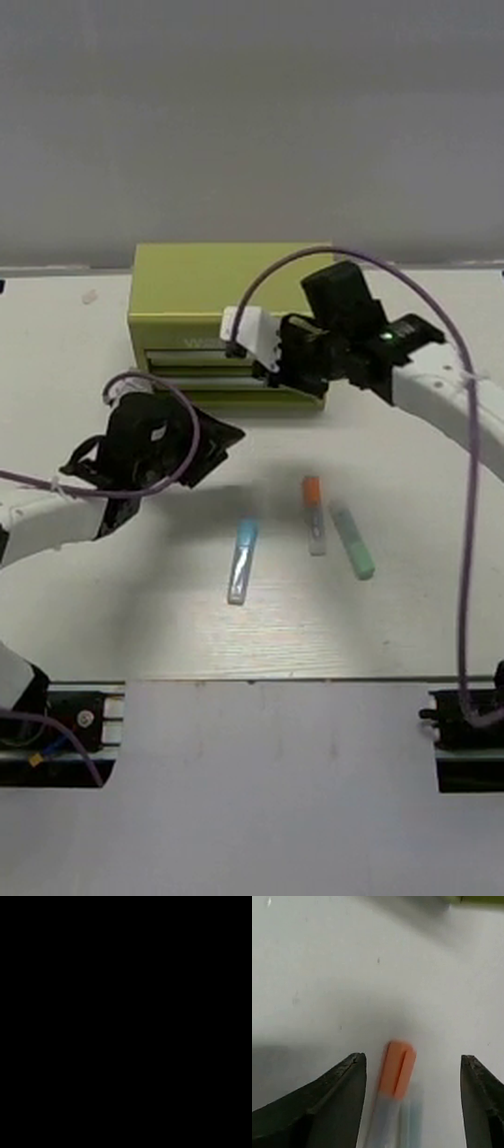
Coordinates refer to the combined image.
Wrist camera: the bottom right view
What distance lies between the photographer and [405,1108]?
31.5cm

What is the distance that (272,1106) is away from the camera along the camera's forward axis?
9.4 cm

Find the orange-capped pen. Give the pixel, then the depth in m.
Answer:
[396, 1069], 0.277 m

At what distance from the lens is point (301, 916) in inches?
7.62

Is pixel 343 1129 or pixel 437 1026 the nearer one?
pixel 343 1129

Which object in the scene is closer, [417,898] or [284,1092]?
[284,1092]

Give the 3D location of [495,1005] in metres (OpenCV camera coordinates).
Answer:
(0.150, -0.021, 0.436)

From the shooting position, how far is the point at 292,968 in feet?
0.65

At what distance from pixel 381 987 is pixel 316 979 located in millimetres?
60

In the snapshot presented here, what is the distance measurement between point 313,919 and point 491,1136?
0.528 feet

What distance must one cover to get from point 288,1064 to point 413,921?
140 mm

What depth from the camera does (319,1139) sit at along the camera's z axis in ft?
0.29

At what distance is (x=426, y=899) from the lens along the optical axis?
0.894 ft

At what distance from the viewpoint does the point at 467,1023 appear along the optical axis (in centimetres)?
38.5

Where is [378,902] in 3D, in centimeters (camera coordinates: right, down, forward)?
(0.0, -7.9, 23.3)

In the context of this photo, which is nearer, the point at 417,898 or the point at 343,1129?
the point at 343,1129

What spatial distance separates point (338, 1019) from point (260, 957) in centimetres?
6.7

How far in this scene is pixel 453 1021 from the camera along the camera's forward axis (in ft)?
1.17
